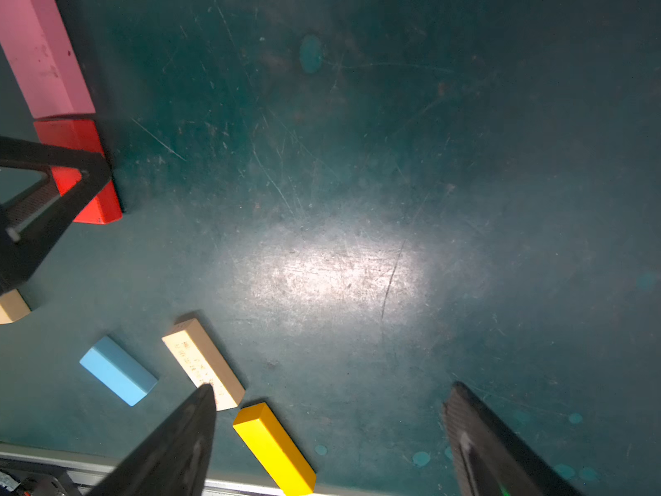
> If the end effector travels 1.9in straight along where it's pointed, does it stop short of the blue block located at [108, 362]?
Yep.
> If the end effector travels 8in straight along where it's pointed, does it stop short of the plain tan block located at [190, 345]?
Nope.
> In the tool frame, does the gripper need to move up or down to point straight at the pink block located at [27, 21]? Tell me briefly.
It's up.
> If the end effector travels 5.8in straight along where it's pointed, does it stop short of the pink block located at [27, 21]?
Nope.
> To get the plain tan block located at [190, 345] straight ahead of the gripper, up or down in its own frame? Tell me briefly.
The gripper should go down.
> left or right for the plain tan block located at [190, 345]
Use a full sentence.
The plain tan block located at [190, 345] is positioned to the gripper's left.
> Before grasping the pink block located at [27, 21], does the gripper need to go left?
Yep.
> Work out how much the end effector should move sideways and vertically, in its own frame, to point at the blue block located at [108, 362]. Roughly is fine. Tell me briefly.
It's 7in to the left and 4in down.
